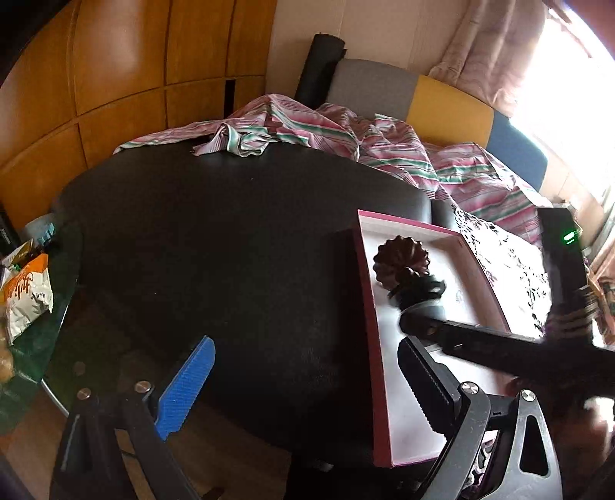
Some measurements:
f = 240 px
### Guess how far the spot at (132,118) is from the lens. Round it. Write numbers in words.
Fifty-five centimetres

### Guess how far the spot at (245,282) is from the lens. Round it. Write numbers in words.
Twenty-five centimetres

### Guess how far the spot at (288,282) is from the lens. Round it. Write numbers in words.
Twenty-six centimetres

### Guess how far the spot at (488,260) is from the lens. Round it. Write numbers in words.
Thirty-five centimetres

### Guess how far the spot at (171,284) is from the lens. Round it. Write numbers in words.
Twenty-three centimetres

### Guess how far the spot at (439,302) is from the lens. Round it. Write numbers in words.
Seventeen centimetres

